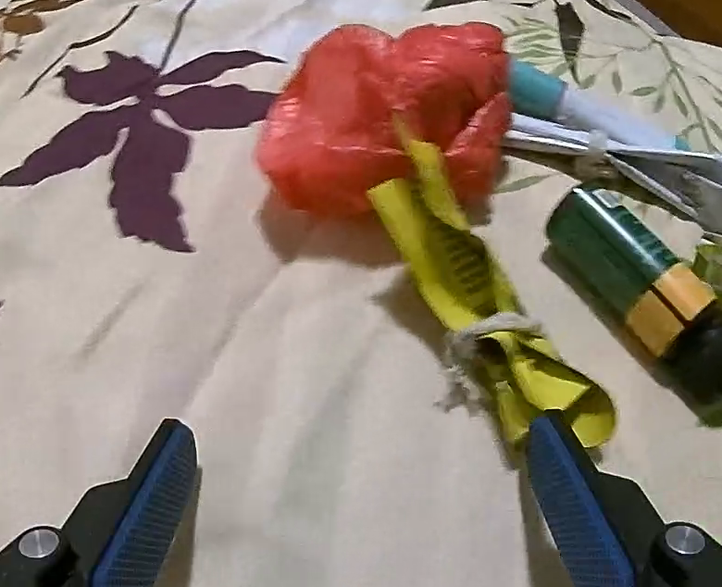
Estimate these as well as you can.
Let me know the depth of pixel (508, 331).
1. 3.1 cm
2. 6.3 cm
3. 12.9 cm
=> 3. 12.9 cm
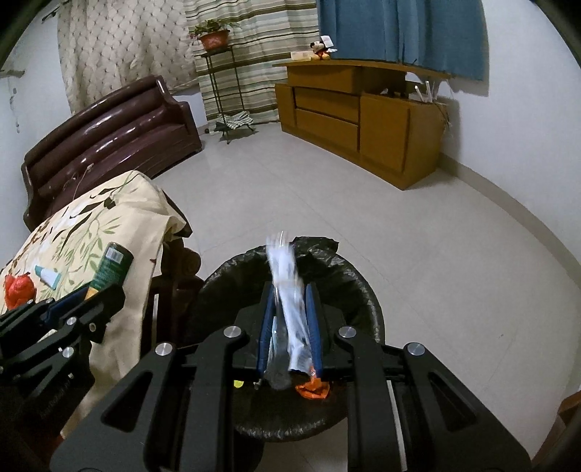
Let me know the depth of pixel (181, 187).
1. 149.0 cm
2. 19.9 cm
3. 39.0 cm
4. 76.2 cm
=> 1. 149.0 cm
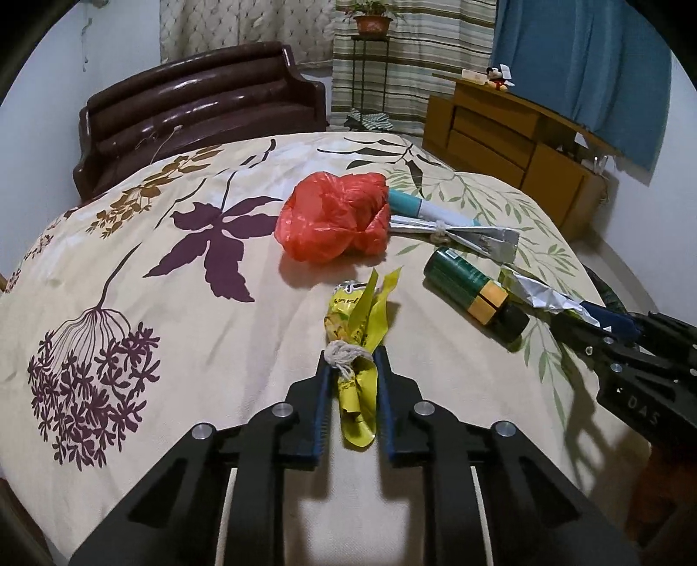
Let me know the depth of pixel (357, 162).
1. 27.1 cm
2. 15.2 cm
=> 1. 27.1 cm
